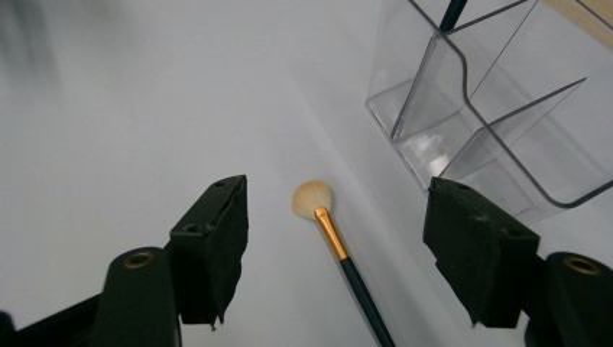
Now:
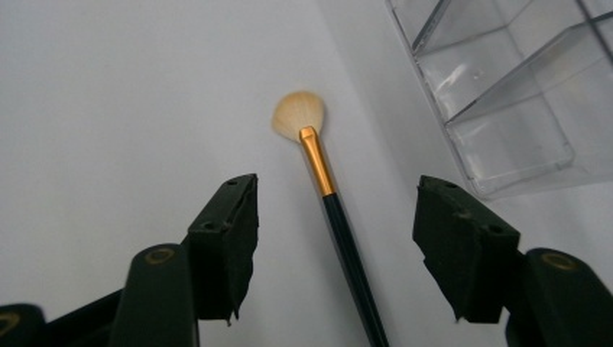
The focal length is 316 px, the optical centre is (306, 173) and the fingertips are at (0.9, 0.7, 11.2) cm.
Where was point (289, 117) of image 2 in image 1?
[305, 201]
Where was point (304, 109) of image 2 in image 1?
[316, 193]
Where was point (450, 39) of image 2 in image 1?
[418, 127]
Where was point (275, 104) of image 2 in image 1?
[293, 192]
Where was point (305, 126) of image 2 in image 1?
[319, 206]
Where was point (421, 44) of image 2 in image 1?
[397, 133]
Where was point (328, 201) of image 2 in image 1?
[344, 264]
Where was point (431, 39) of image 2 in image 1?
[404, 129]
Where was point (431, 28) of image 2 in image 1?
[402, 120]
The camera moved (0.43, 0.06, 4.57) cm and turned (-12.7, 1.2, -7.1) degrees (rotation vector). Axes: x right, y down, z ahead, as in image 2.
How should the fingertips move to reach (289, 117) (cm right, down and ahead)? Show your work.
Same point in image 1: (305, 201)
Lens distortion: small
With the camera's turn undone = (305, 201) rotated by (12.7, -1.2, 7.1) degrees = (299, 130)
Disparity in y = 130 − 117 = 13 px
Pixels from centre = 130 − 173 = -43 px
Depth = (focal length × move down − pixels from centre × move ahead) / disparity = (316 × 0.06 − (-43) × 4.57) / 13 = (18.96 − (-196.51)) / 13 = 215.47 / 13 = 16.6 cm
Right of the camera = (x − centre x) × depth / focal length = (289 − 306) × 16.6 / 316 = -0.9 cm
Down from the camera = (y − centre y) × depth / focal length = (117 − 173) × 16.6 / 316 = -2.9 cm
Offset = (right, down, depth) − fingertips = (-0.9, -2.9, 16.6) − (0.9, 0.7, 11.2) = (-1.8, -3.6, 5.4) cm
Is that point where the fingertips would close? no
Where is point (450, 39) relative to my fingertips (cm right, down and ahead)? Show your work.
Same point in image 1: (418, 127)
Lens distortion: small
With the camera's turn undone = (418, 127) rotated by (12.7, -1.2, 7.1) degrees = (426, 68)
Disparity in y = 68 − 39 = 29 px
Pixels from centre = 68 − 173 = -105 px
Depth = (focal length × move down − pixels from centre × move ahead) / disparity = (316 × 0.06 − (-105) × 4.57) / 29 = (18.96 − (-479.85)) / 29 = 498.81 / 29 = 17.2 cm
Right of the camera = (x − centre x) × depth / focal length = (450 − 306) × 17.2 / 316 = 7.8 cm
Down from the camera = (y − centre y) × depth / focal length = (39 − 173) × 17.2 / 316 = -7.3 cm
Offset = (right, down, depth) − fingertips = (7.8, -7.3, 17.2) − (0.9, 0.7, 11.2) = (6.9, -8.0, 6.0) cm
Is that point where the fingertips would close? no
